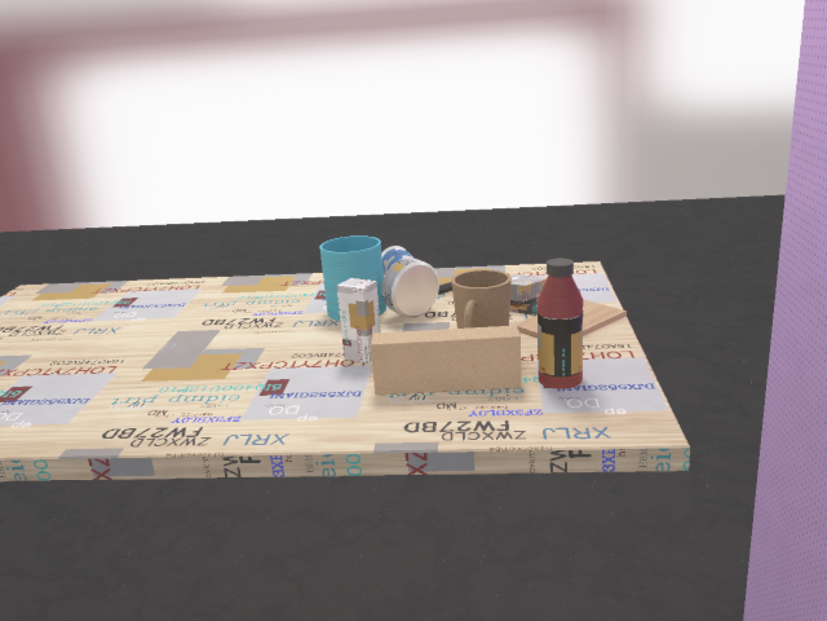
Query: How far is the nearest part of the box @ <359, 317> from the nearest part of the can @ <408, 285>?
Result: 10.0 cm
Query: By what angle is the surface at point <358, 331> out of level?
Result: 90°
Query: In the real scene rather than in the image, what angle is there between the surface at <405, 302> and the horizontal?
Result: 89°
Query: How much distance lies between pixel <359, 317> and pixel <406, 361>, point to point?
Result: 11.6 cm
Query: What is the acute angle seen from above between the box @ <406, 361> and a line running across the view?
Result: 1°
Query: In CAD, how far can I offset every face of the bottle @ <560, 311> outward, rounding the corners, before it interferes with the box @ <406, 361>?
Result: 2.2 cm
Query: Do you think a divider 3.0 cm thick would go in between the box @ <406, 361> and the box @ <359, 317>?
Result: yes
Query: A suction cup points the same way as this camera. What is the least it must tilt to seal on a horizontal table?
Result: 70°
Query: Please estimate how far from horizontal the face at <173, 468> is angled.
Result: 90°
